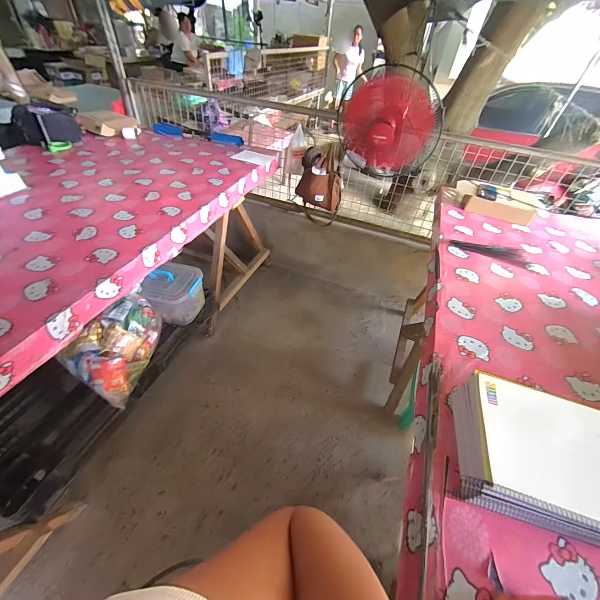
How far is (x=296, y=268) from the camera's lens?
6.850 feet

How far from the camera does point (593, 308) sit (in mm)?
875

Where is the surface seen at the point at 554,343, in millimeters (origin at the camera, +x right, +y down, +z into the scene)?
(692, 119, 748)

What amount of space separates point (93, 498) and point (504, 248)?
6.133 feet

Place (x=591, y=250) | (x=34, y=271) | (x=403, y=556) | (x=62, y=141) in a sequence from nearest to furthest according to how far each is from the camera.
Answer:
(x=403, y=556)
(x=34, y=271)
(x=591, y=250)
(x=62, y=141)

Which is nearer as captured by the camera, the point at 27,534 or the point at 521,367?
the point at 521,367

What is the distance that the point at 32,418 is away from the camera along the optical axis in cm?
100.4

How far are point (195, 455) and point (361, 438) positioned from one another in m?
0.777

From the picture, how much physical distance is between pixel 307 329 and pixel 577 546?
1.406 metres

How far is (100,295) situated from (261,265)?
126.6cm

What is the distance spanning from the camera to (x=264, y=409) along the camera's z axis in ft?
4.567

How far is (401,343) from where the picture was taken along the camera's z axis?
153.1 centimetres

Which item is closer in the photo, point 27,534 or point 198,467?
point 27,534

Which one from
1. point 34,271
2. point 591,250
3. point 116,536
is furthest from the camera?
point 591,250

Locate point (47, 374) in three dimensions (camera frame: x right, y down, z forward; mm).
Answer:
(-1027, 303, 1119)

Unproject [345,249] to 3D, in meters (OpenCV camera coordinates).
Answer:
(0.322, -0.358, 1.941)

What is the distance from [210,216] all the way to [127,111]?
1.305 meters

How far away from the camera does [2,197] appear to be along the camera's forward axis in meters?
1.034

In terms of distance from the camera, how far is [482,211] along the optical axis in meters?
1.257

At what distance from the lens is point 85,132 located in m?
1.538

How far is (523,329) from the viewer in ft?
2.532

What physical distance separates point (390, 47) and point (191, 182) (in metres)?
1.931

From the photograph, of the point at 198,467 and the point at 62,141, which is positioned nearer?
the point at 198,467
